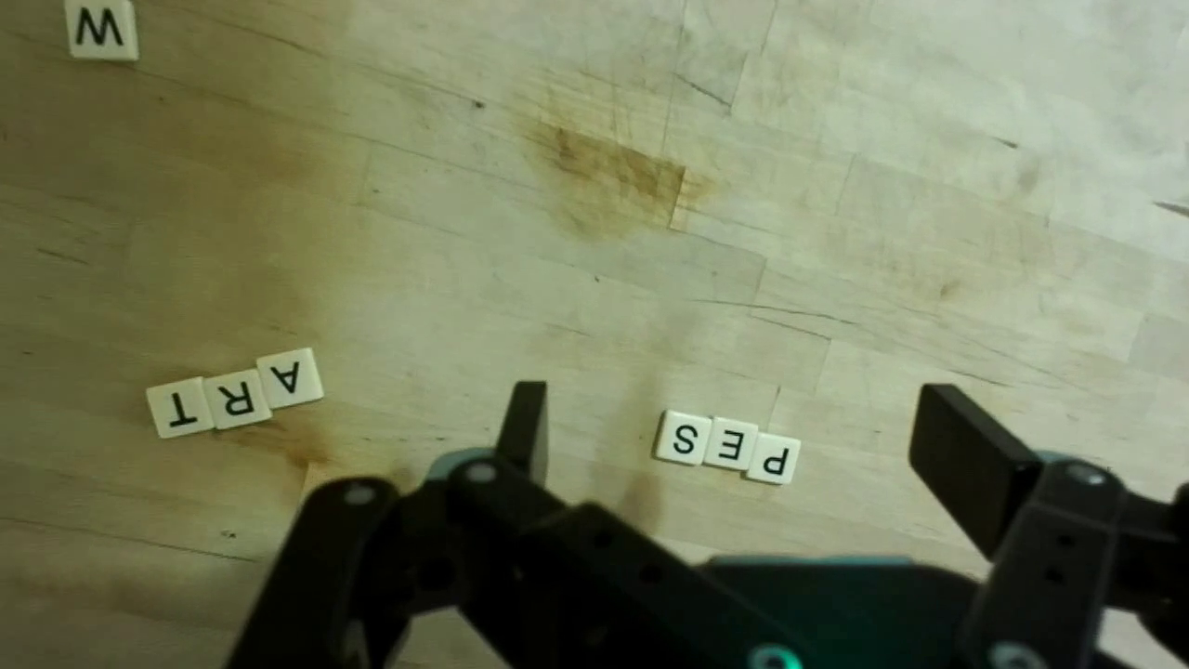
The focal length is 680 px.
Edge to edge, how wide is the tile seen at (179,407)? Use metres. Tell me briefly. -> I'd estimate 0.019 meters.
